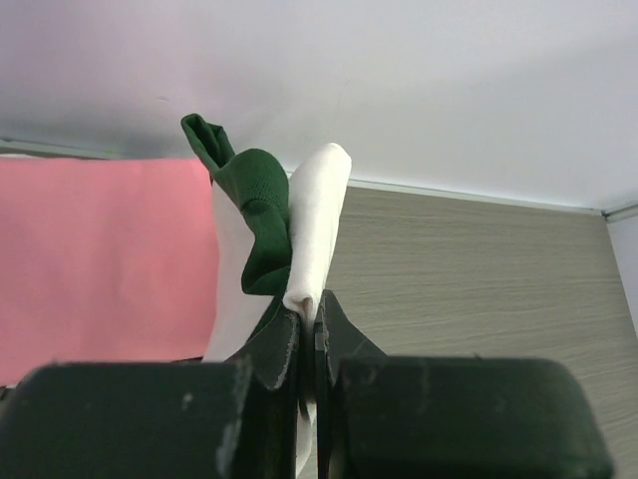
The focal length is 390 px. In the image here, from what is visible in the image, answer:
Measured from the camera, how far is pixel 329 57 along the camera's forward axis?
340 mm

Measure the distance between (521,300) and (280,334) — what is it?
0.709m

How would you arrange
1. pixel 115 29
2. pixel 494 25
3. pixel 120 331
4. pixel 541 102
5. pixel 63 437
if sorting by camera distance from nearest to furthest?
1. pixel 63 437
2. pixel 115 29
3. pixel 494 25
4. pixel 120 331
5. pixel 541 102

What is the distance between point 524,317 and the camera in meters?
0.683

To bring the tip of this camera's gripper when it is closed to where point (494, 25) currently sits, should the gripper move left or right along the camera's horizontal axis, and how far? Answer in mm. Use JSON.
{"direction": "right", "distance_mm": 148}

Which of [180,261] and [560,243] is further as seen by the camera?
[560,243]

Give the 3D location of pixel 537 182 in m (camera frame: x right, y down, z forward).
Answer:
(0.386, -0.106, 0.689)

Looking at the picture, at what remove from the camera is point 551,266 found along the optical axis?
754 mm

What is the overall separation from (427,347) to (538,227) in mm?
382

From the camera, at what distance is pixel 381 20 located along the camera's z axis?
30.5 centimetres

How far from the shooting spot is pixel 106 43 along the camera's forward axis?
30.2cm

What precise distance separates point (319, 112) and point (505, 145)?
0.281 metres

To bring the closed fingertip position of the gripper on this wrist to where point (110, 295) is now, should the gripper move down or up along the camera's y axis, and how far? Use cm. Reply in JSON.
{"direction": "down", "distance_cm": 3.1}

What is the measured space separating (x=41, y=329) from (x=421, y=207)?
530 millimetres

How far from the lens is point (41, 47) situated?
0.299 m

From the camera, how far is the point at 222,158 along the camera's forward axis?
192 mm

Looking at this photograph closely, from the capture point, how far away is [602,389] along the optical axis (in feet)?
2.375

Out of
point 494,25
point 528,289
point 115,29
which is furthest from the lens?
point 528,289

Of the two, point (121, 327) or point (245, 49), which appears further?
point (121, 327)

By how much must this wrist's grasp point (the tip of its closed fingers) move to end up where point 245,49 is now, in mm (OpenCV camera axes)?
(-58, -177, 173)

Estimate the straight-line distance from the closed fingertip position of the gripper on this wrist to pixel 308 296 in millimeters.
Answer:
28

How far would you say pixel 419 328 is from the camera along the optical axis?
0.580 metres

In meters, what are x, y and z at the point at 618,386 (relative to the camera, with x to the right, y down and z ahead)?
(0.576, 0.279, 0.747)

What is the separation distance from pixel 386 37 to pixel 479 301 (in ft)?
1.546

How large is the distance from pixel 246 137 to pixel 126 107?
0.130m

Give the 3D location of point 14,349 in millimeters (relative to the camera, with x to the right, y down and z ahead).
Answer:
(-247, 87, 312)

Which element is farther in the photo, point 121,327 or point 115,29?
point 121,327
